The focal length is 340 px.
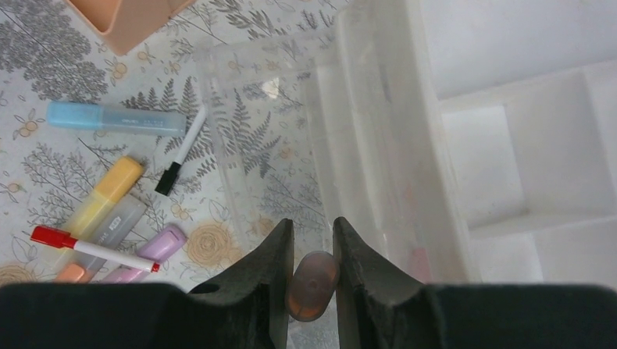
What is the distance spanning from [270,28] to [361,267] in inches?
13.60

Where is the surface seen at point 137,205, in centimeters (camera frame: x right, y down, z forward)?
(-16.0, 2.9, 31.7)

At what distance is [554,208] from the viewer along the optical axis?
0.528 ft

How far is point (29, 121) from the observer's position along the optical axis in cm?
31.7

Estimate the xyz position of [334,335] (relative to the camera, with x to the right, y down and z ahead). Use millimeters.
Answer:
(27, 169, 348)

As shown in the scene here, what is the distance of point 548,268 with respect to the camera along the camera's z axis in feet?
0.555

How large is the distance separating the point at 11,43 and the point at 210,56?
0.179 meters

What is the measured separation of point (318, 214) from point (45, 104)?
0.283 metres

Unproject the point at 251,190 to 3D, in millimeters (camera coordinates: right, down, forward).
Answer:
(-59, 17, 349)

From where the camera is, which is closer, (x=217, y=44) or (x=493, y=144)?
(x=493, y=144)

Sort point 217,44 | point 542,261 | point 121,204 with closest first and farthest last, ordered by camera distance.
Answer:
point 542,261 < point 121,204 < point 217,44

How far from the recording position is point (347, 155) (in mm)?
293

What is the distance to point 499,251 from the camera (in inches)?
6.60

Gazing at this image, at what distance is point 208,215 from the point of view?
13.31 inches

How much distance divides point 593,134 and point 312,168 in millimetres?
253

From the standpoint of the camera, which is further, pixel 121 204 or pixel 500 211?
pixel 121 204

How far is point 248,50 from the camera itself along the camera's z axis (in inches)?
14.42

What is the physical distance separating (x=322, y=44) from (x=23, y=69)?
295 mm

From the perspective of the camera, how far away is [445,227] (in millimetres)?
150

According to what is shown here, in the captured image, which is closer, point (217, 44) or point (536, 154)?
point (536, 154)

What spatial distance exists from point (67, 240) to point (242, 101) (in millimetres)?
203

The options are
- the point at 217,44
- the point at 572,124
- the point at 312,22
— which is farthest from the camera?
the point at 312,22

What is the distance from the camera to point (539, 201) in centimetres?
16.9
